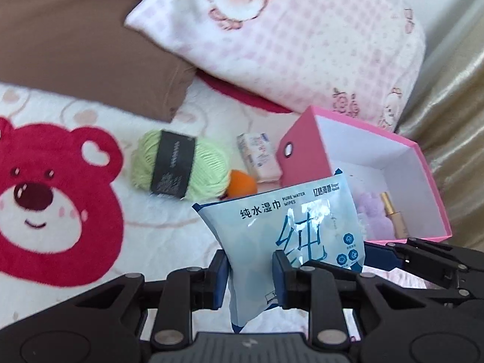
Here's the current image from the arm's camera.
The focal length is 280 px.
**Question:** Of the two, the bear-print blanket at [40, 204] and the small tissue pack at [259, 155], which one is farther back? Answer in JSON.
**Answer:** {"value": "small tissue pack"}

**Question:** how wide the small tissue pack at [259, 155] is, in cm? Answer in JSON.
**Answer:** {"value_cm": 5.1}

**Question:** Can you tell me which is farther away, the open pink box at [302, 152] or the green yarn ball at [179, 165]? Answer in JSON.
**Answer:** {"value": "open pink box"}

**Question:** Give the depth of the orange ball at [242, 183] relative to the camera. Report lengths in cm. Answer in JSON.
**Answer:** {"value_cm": 35.9}

